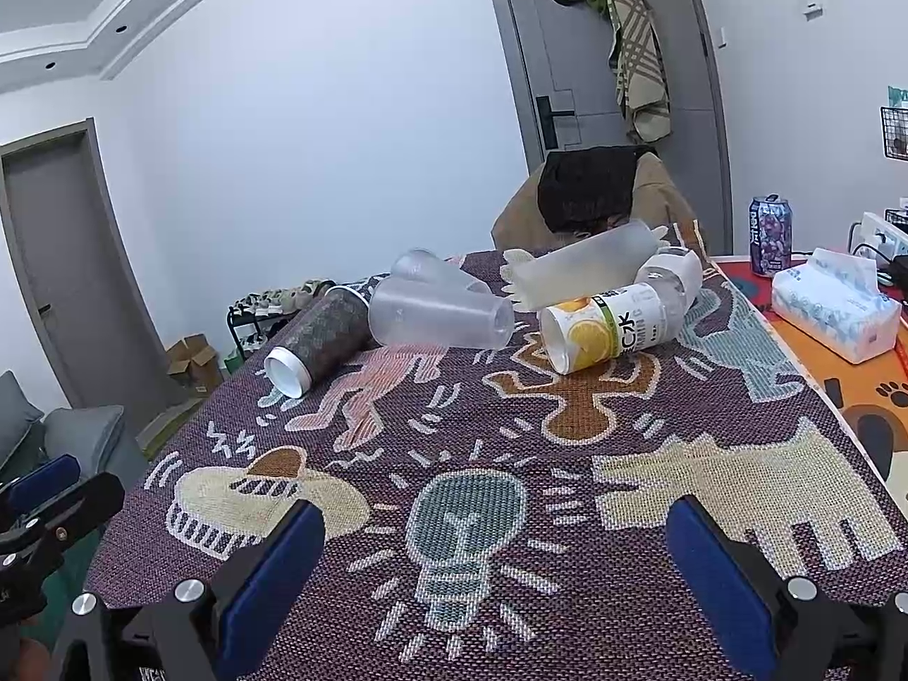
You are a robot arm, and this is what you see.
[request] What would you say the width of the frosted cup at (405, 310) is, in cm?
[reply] Maybe 7.2 centimetres.
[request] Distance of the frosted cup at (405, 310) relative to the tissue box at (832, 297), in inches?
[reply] The distance is about 18.6 inches.
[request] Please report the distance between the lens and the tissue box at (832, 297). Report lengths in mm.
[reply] 338 millimetres.
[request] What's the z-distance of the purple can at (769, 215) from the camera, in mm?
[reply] Roughly 479 millimetres from the viewpoint.
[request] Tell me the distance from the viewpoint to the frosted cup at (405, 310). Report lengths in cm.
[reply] That's 49.1 centimetres.
